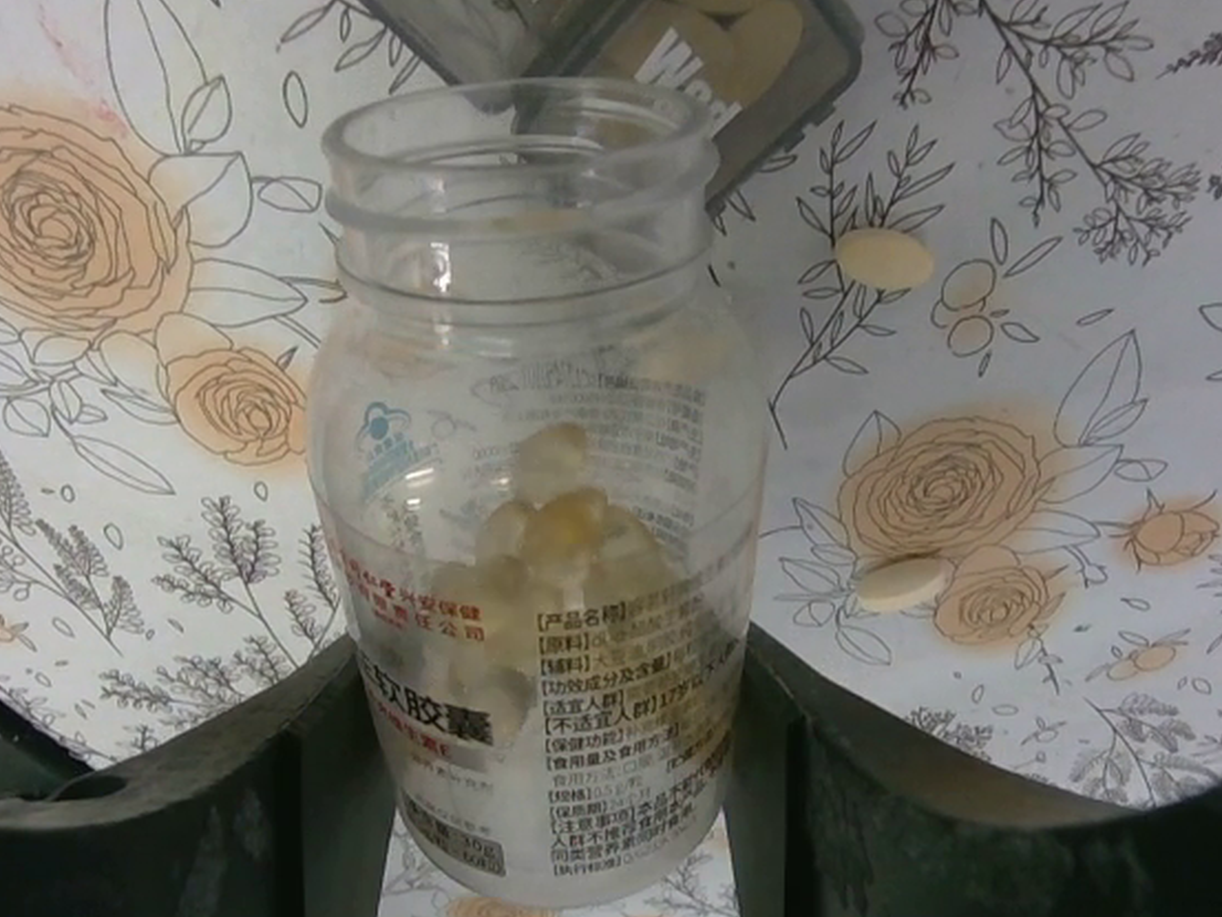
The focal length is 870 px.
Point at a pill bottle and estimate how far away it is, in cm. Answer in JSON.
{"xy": [538, 403], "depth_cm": 7.6}
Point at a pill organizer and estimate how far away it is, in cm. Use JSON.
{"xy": [763, 49], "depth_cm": 10.4}
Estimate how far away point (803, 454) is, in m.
0.17
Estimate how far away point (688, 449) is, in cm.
8.3
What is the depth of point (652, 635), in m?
0.09
